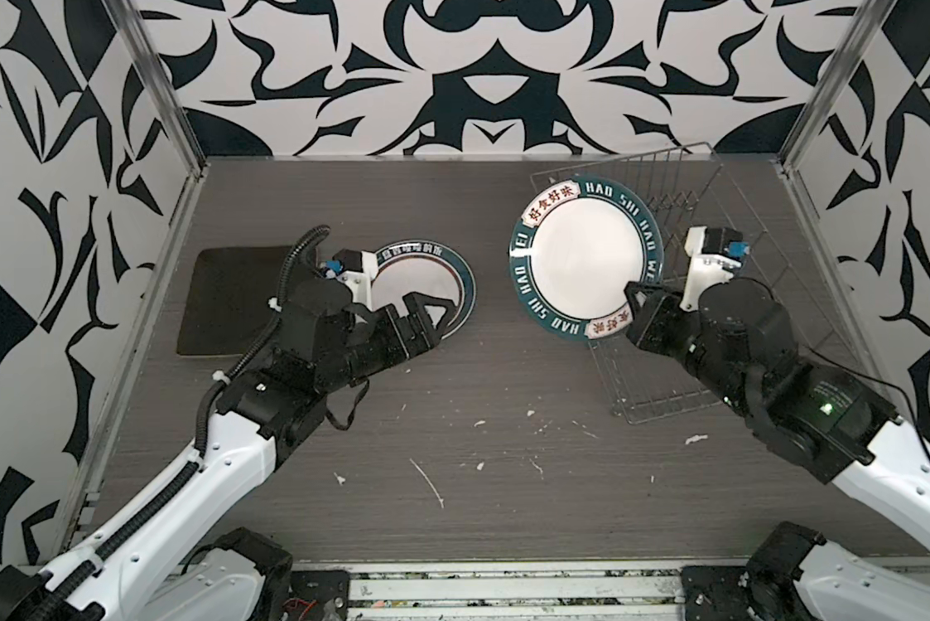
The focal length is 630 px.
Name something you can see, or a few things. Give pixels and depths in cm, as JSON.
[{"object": "dark square plate", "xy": [210, 272], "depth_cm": 104.9}]
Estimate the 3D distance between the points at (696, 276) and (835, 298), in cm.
59.4
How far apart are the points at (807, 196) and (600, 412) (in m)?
0.682
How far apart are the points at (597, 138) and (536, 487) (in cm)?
69.5
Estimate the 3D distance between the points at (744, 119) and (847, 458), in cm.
88.1
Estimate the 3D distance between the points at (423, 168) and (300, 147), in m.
0.254
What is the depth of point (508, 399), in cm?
93.2
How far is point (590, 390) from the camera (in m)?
0.910
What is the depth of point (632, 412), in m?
0.906
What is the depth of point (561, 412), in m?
0.911
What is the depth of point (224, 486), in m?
0.514
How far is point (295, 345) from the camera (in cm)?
60.5
